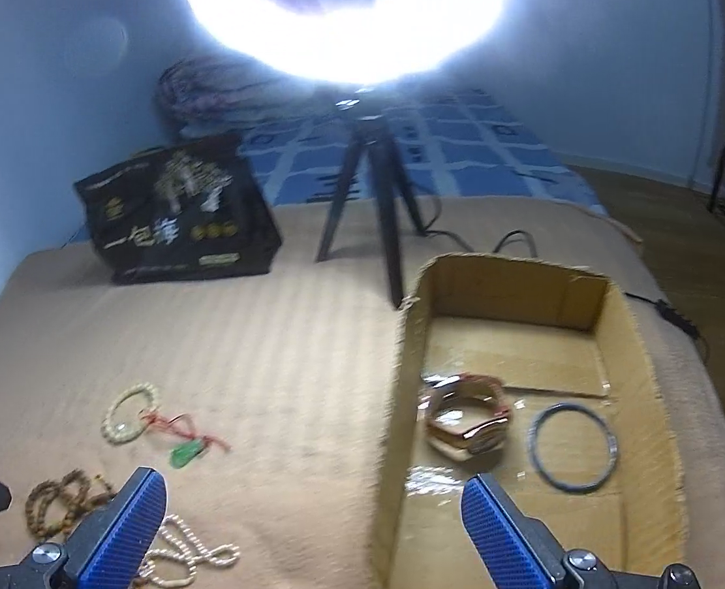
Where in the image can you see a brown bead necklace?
[59,497]

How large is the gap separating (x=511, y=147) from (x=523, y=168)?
5.71 inches

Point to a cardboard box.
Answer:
(665,422)

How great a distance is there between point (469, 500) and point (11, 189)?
2.760ft

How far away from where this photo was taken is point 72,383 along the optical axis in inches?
13.12

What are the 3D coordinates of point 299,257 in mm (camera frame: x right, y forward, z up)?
(-72, 465, 44)

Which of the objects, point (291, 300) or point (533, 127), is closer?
point (291, 300)

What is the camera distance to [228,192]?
0.406 metres

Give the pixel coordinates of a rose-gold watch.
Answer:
(469, 419)

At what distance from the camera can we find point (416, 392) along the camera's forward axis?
276mm

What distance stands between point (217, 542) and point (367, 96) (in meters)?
0.370

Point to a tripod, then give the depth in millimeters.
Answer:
[386, 207], 365 millimeters

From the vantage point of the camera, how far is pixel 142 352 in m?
0.361

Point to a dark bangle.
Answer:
(573, 448)

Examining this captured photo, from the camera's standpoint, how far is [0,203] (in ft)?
1.631

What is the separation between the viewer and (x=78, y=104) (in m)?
0.682

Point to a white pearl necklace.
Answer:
[186, 559]

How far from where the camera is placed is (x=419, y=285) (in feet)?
1.002

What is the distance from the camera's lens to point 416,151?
766 millimetres

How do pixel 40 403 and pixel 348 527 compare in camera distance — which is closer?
pixel 348 527

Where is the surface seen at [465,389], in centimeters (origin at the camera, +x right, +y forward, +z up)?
(7.6, 28.1, -6.7)

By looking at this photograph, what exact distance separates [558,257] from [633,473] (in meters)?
0.279

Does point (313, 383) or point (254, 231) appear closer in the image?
point (313, 383)
